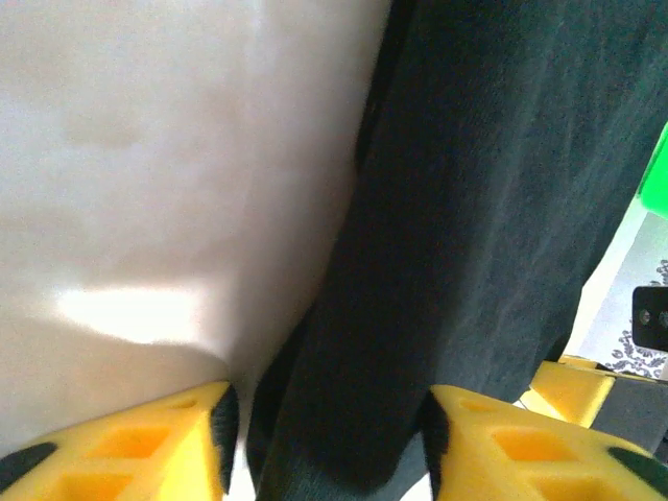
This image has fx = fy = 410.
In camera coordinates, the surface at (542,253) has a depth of 169 mm.
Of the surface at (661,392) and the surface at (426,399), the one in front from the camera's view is the surface at (426,399).
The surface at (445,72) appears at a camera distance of 74 mm.
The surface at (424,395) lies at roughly 90 mm from the camera.
